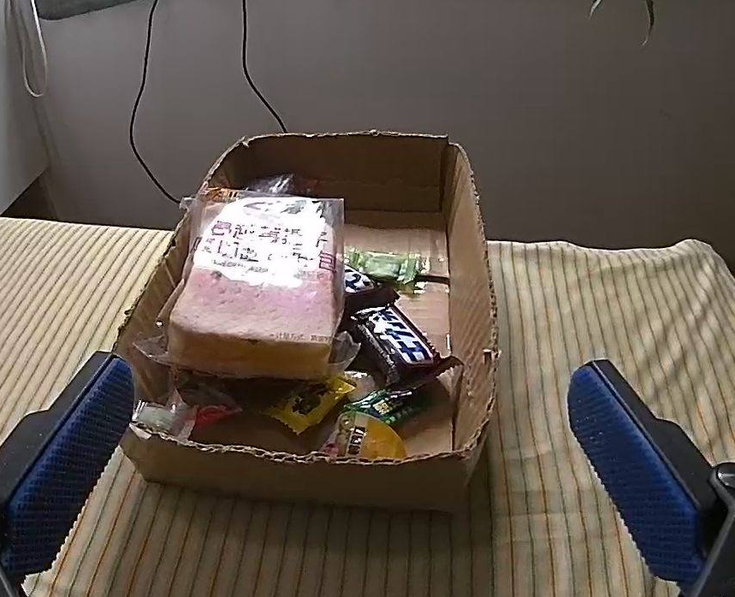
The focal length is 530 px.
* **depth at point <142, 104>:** 63.2 cm
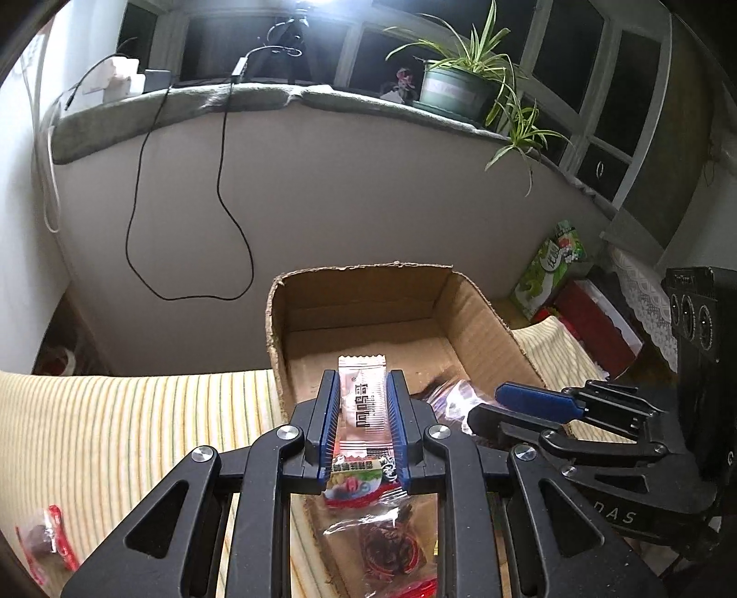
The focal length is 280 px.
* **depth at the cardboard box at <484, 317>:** 22.9 cm
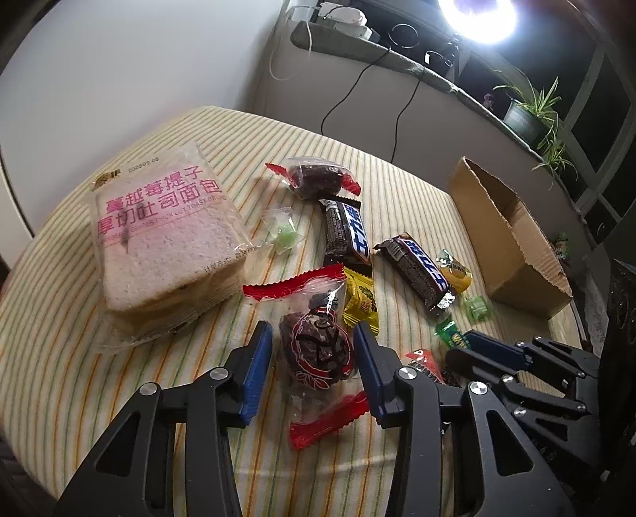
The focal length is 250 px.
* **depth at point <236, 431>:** 9.1 cm
